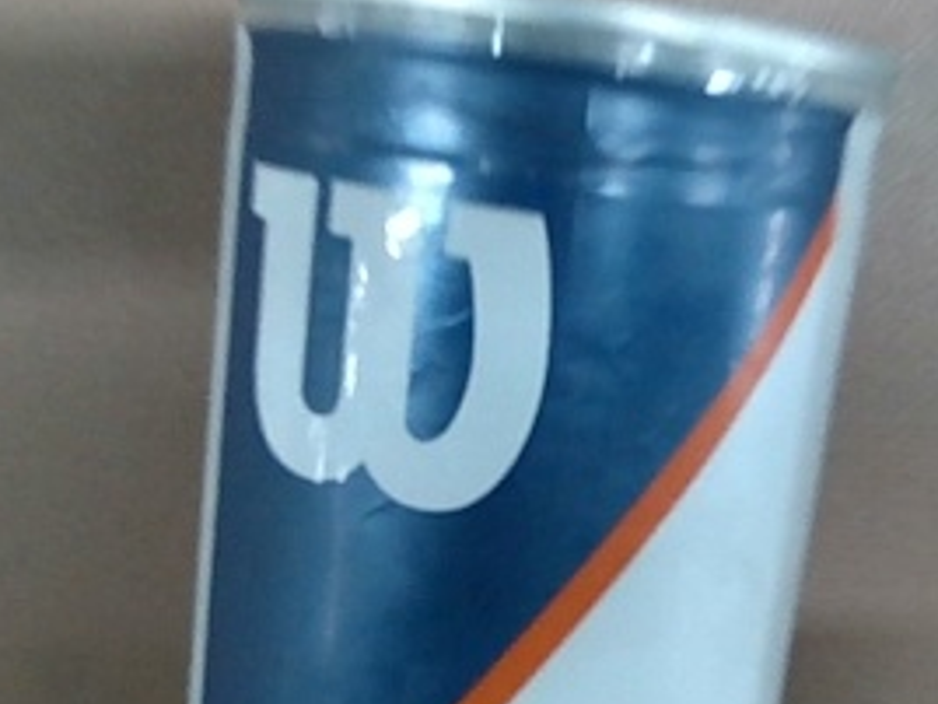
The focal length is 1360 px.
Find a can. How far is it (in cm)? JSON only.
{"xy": [540, 267], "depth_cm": 11.9}
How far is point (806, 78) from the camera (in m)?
0.136
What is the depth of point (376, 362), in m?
0.122
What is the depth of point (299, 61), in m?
0.121
